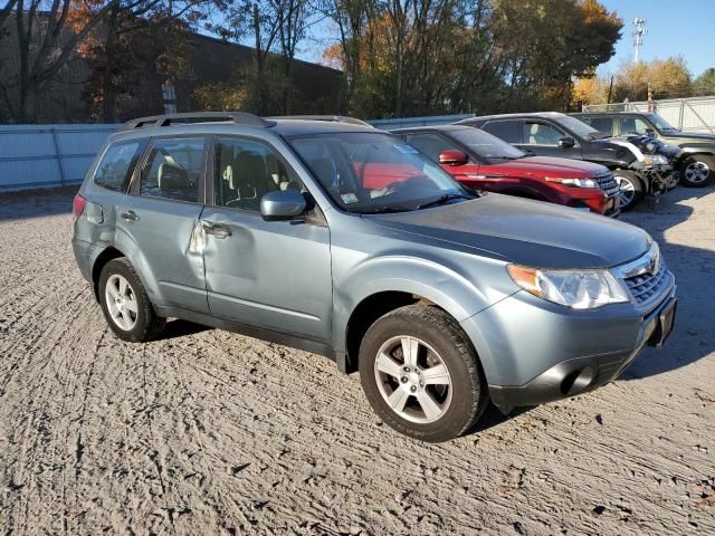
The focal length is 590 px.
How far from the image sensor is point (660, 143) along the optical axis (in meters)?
11.5

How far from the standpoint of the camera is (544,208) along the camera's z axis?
4.07 metres

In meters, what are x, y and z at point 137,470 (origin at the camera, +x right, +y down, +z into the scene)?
(-1.15, 1.06, 3.09)

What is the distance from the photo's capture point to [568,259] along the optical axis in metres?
3.04

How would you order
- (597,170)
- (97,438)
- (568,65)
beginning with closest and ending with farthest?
(97,438), (597,170), (568,65)

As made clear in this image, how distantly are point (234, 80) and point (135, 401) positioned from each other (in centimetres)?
2858

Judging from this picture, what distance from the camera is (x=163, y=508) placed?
279 cm

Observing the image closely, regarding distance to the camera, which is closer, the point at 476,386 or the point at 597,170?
the point at 476,386

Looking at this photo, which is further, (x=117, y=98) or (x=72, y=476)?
(x=117, y=98)

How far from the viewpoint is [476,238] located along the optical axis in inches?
127

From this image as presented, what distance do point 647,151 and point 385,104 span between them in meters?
23.4

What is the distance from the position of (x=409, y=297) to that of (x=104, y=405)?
212cm

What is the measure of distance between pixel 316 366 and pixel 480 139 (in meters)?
5.46

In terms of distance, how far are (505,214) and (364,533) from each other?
212cm

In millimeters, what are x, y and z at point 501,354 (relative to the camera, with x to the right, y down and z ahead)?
(716, 432, 2945)

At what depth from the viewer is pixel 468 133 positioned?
8594 millimetres

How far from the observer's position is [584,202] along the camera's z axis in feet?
24.9

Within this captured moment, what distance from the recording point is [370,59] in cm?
3194

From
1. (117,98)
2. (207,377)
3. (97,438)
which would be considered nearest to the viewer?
(97,438)

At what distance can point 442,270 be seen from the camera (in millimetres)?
3084

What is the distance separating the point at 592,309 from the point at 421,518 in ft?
4.28

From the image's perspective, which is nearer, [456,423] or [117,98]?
[456,423]

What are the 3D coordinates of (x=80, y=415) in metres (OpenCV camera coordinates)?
(-1.73, 0.93, 3.71)
